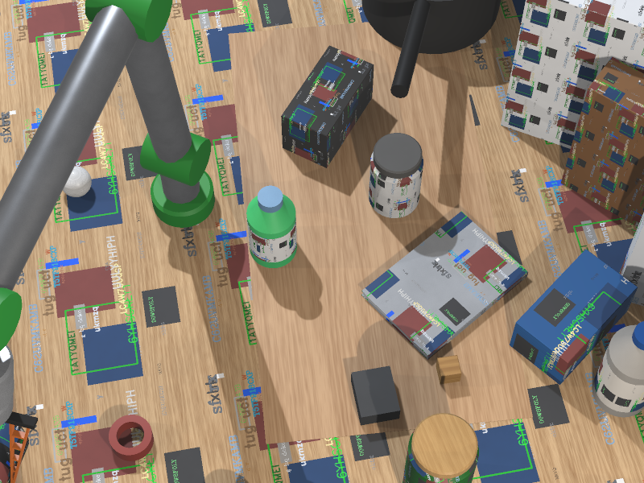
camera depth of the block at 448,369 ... 1.6 m
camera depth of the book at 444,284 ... 1.7 m
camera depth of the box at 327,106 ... 1.7 m
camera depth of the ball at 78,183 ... 1.7 m
